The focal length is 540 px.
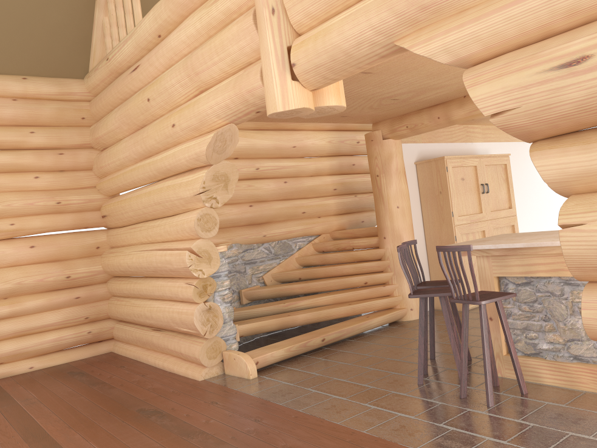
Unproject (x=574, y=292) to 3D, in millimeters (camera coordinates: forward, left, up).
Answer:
(4448, -2282, -565)

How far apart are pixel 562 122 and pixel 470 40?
75 cm

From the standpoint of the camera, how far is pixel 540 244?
14.6 ft

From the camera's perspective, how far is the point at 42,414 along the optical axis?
570 centimetres

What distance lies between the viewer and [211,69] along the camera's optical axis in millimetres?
5443

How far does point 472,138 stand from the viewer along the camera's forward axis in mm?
9742

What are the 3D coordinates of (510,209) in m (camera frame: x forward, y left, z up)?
(9.23, -3.64, 0.26)

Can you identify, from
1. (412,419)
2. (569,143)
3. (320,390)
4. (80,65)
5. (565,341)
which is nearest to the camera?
(569,143)

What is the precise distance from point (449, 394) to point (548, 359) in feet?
2.97

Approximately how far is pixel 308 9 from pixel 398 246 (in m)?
2.29

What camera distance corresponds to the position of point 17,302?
7886mm

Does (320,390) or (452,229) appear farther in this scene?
(452,229)

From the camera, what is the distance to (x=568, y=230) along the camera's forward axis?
8.78ft

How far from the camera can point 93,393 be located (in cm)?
626

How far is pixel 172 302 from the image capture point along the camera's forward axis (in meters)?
6.86

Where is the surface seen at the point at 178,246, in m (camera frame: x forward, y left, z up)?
(6.47, 1.43, -0.27)

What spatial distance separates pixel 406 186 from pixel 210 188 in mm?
3456

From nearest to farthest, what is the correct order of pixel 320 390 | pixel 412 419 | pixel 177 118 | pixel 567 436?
pixel 567 436
pixel 412 419
pixel 320 390
pixel 177 118

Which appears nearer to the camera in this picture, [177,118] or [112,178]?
[177,118]

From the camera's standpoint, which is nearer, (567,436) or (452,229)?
(567,436)

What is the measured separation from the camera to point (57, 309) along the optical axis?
27.1 ft

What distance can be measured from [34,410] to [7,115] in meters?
4.35

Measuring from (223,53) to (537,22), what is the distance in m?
3.15
